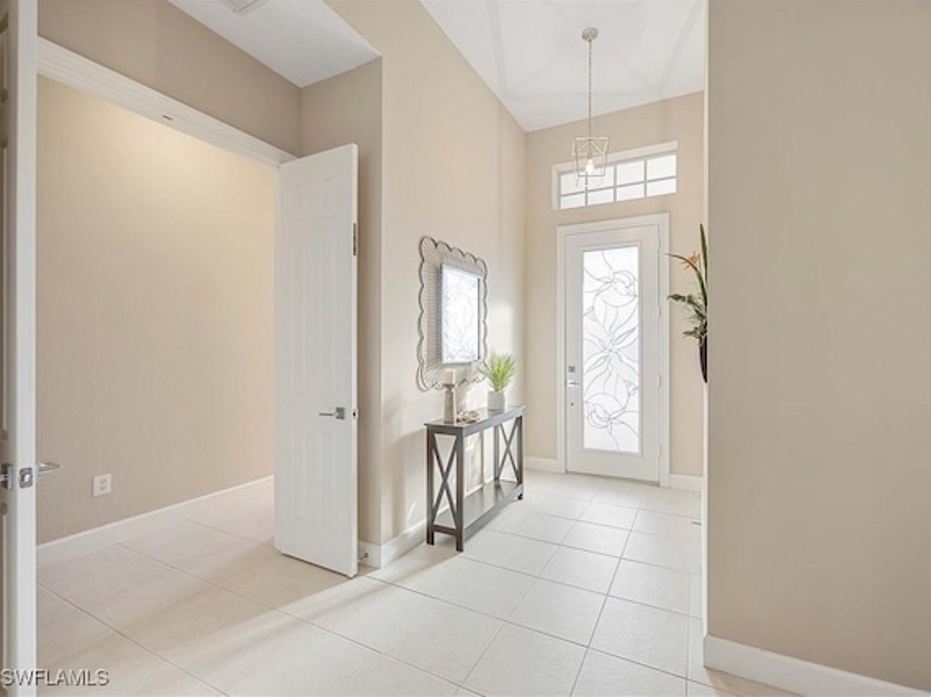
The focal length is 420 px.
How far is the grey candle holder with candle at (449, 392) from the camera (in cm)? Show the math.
Endpoints: (449, 368), (450, 423)
True size ≈ 37.8 cm
Size in the image = √((450 − 449)² + (423 − 368)²) = 55 px
Distance from the camera = focal length × true size ÷ size in the image = 420 × 37.8 ÷ 55 = 288.7 cm
